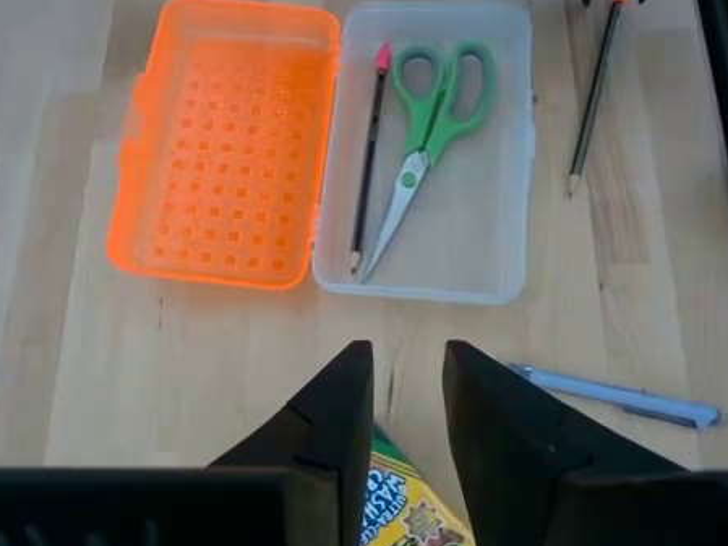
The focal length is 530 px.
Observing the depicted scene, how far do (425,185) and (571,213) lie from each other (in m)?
0.102

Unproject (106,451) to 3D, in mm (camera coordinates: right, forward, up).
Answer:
(-174, 348, -121)

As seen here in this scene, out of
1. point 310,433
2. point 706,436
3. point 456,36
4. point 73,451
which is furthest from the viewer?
point 456,36

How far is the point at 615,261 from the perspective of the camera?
0.349 metres

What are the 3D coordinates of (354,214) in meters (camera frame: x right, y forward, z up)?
(-0.007, 0.373, 0.041)

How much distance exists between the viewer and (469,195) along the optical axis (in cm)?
37.2

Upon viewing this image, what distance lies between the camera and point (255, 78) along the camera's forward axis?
0.413 meters

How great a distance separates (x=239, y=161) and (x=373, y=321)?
0.158 m

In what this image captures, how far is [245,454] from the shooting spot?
2.46 inches

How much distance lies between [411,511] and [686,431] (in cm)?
17.4

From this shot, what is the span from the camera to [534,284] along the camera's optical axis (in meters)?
0.350

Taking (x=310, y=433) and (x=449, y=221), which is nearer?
(x=310, y=433)

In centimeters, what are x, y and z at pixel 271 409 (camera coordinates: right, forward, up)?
(-6.1, 34.4, -9.0)

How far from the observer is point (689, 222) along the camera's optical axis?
35.2 centimetres

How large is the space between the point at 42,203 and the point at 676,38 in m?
0.501

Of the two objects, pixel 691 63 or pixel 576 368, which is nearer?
pixel 576 368

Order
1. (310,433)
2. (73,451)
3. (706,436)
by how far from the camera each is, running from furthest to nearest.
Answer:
(73,451) > (706,436) > (310,433)

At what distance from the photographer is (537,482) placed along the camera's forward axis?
0.065 meters

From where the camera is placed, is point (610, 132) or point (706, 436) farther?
point (610, 132)

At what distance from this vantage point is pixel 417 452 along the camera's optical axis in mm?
327

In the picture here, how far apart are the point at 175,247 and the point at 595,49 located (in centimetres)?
34.3

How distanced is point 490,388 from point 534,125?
34.1 centimetres

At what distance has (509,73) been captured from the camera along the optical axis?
39.6 centimetres
